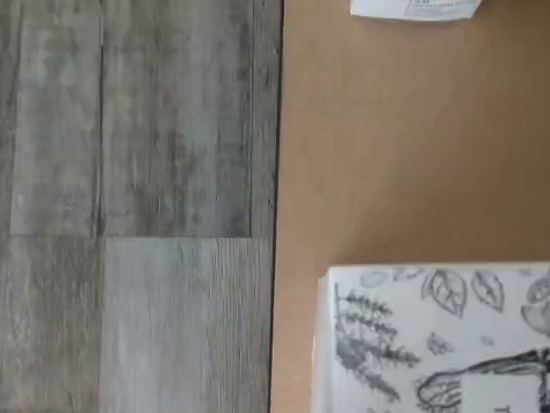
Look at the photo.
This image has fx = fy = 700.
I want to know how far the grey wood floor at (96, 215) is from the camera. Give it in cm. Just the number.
40.0
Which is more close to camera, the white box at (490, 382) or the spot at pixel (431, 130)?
white box at (490, 382)
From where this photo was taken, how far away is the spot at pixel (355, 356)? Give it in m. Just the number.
0.137
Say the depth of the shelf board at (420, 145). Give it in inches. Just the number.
12.8
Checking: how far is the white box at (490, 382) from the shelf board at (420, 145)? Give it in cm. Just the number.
20.5
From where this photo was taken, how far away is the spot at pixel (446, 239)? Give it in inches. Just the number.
12.6
